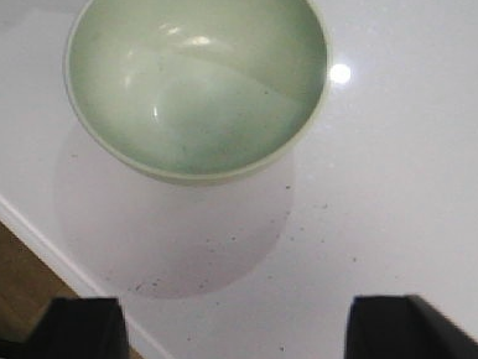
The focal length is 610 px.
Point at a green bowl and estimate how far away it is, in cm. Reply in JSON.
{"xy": [197, 53], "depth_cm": 35.7}
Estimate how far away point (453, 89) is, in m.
0.373
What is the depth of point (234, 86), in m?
0.354
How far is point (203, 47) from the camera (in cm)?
35.6
